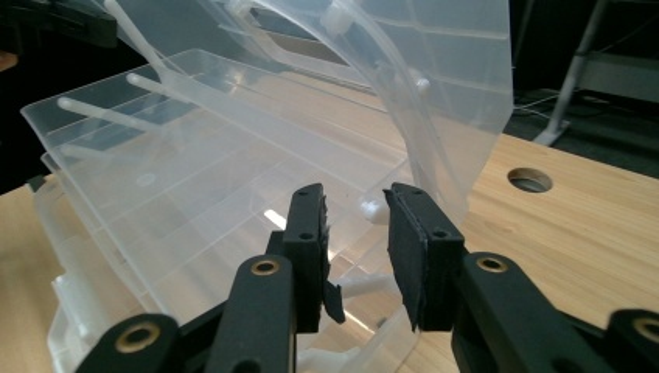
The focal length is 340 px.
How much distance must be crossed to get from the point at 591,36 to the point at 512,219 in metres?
1.391

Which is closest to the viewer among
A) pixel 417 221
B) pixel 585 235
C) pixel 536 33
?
pixel 417 221

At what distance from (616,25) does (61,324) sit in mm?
2003

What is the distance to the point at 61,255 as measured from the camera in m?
0.243

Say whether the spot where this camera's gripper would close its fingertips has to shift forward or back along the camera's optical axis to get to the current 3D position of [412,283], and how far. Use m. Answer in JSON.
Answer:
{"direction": "back", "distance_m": 0.033}

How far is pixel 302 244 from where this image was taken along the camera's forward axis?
0.074 m

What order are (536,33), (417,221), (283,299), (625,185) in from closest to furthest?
(283,299)
(417,221)
(625,185)
(536,33)

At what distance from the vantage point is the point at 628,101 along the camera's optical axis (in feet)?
5.543

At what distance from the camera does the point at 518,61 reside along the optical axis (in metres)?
1.880

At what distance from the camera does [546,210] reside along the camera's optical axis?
36.9 centimetres

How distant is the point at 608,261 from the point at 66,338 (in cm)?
45.1

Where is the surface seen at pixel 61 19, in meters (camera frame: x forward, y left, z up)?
(0.281, 0.224, 0.140)

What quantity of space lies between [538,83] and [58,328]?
88.97 inches

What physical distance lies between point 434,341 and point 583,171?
307mm

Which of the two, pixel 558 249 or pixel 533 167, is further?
pixel 533 167

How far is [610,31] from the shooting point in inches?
56.95

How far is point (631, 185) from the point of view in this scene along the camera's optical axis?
388 mm

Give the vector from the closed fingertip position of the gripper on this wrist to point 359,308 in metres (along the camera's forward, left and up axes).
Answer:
(0.182, -0.018, -0.100)

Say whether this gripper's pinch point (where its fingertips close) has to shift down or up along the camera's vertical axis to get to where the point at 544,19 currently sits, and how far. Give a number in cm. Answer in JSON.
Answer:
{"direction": "up", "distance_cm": 83.5}

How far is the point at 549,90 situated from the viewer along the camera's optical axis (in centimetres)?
189.2

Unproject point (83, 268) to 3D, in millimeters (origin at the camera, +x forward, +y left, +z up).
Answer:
(253, 186, -62)

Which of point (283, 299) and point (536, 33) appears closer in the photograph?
point (283, 299)

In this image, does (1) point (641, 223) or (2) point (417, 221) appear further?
(1) point (641, 223)

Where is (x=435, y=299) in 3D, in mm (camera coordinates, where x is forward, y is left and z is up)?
(73, -23, -24)

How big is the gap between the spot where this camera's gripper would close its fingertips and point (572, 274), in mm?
297

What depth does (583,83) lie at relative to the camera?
1.408 m

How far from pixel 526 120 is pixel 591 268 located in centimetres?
166.4
